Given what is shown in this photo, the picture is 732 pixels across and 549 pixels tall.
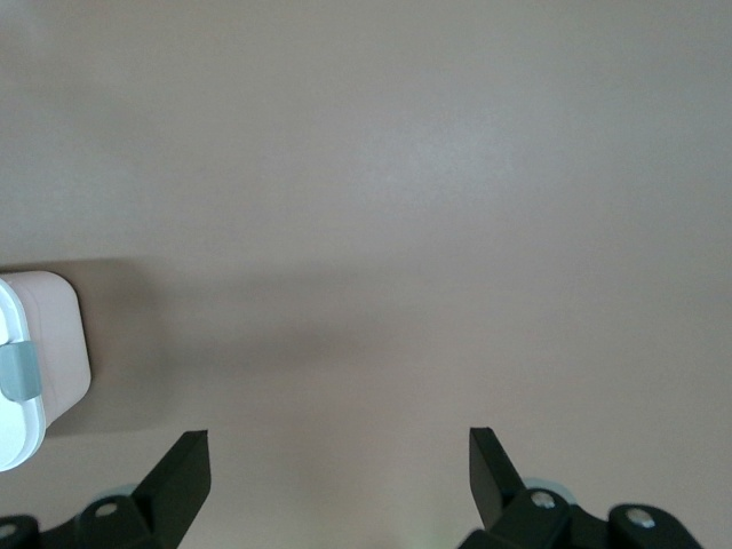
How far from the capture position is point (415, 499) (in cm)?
66.3

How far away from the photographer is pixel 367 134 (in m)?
0.582

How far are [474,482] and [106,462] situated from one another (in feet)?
2.290

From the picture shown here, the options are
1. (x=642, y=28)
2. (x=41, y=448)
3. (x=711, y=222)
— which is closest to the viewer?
(x=642, y=28)

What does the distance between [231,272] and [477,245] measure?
340 millimetres

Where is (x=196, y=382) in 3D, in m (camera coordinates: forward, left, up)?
(0.640, 0.250, -0.154)

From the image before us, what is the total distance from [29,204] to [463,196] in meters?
0.595

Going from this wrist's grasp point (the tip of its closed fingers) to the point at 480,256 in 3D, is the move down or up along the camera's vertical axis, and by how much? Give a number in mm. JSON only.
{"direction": "up", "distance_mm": 86}

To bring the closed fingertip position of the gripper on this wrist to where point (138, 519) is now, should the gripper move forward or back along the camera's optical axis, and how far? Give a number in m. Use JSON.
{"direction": "back", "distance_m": 0.061}

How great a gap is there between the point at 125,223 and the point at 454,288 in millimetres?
463

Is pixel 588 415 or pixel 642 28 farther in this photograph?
pixel 588 415

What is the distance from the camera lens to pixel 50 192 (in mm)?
600

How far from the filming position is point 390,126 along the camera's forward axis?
1.902 ft

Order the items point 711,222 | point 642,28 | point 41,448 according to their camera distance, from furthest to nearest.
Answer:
1. point 41,448
2. point 711,222
3. point 642,28

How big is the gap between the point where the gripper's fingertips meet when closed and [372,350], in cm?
46.7

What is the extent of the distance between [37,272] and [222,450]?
35.2 centimetres

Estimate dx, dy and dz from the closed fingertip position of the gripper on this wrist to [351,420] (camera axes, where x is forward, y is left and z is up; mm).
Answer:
(481, 14, -150)

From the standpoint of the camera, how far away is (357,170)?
1.934 feet

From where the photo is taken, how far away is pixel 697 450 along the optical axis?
642 millimetres

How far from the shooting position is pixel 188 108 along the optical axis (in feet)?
1.906

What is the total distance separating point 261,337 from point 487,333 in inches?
12.58

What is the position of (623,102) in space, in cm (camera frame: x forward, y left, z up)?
(56.9, -33.1, 22.6)

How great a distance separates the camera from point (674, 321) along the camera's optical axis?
613 mm

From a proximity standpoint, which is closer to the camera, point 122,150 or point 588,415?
point 122,150

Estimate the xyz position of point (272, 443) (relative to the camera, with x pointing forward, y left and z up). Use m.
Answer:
(0.653, 0.142, -0.247)

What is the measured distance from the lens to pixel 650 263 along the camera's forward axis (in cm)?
60.1

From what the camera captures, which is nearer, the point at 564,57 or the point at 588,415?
the point at 564,57
